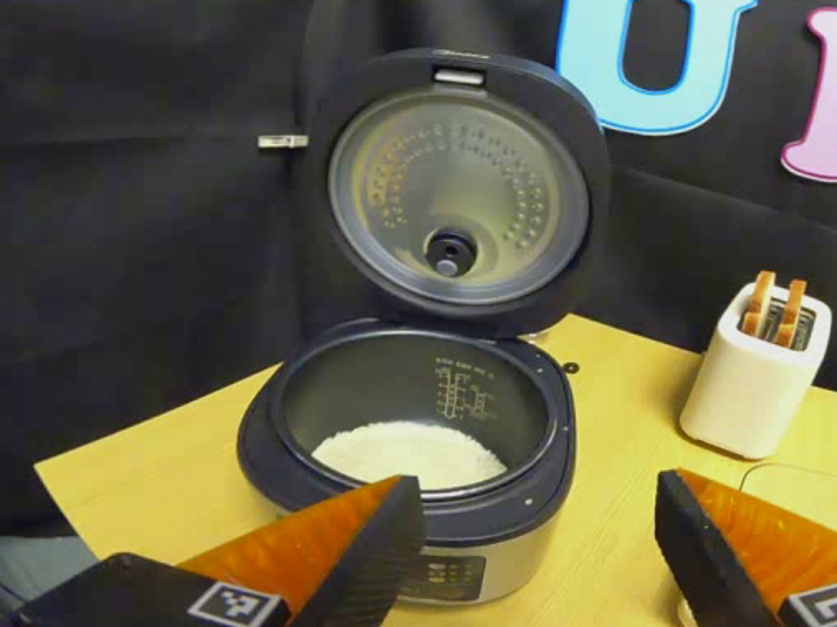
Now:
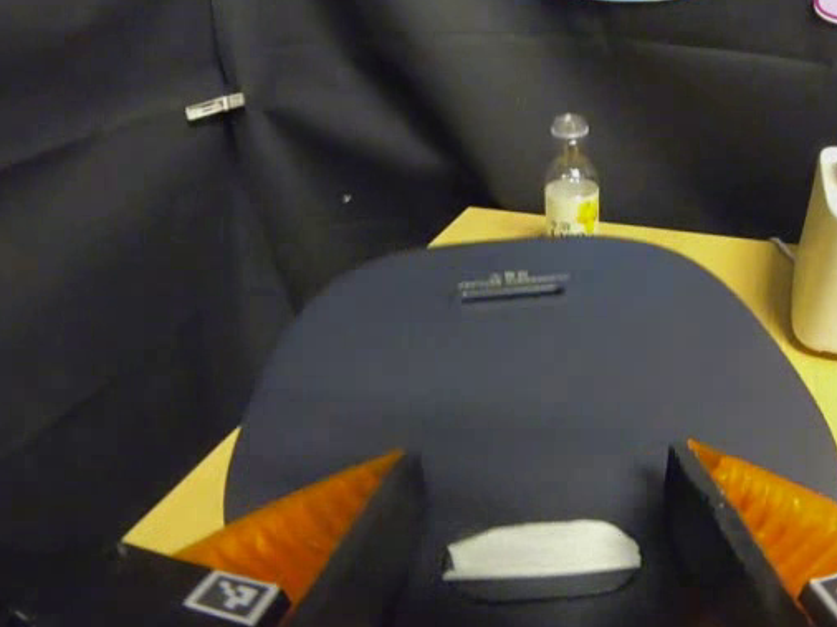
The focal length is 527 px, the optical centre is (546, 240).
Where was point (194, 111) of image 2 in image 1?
[265, 140]
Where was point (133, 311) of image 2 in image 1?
[164, 285]
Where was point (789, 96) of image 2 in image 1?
[748, 235]
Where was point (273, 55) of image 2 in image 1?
[338, 112]
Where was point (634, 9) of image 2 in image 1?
[631, 139]
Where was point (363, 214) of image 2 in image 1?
hidden
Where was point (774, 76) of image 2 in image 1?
[733, 212]
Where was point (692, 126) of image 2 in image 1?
[655, 243]
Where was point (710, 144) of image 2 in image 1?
[667, 261]
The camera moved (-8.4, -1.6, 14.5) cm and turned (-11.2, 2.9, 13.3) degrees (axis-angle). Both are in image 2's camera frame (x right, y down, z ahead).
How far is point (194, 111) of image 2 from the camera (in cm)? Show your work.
In image 1: (265, 140)
Lens distortion: too large to triangulate
Estimated depth ≈ 65.9 cm
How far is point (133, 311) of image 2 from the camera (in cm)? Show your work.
In image 1: (164, 285)
Lens distortion: too large to triangulate
Estimated depth ≈ 59.5 cm
